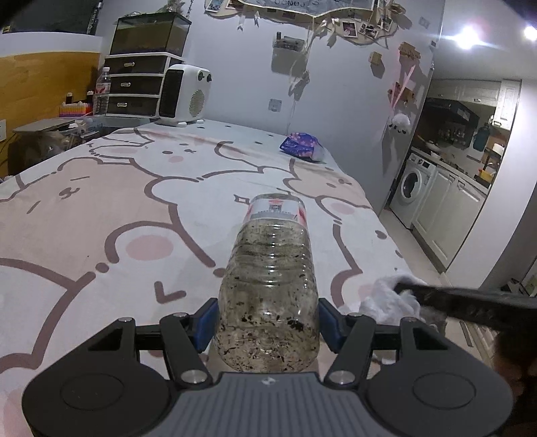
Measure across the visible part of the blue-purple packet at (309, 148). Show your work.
Real span ≈ 13.3 cm
Edges: (284, 139), (325, 154)
Span in the image = √((325 - 284)² + (154 - 139)²) = 44 px
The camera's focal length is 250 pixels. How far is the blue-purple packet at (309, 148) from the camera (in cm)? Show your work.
Depth = focal length · real span / span in the image = 250 · 13.3 / 44 = 75.6 cm
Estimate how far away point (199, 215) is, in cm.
30.3
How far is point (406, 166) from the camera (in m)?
2.744
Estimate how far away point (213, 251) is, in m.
0.252
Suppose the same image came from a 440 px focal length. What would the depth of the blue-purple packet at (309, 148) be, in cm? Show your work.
Depth = focal length · real span / span in the image = 440 · 13.3 / 44 = 133.0 cm
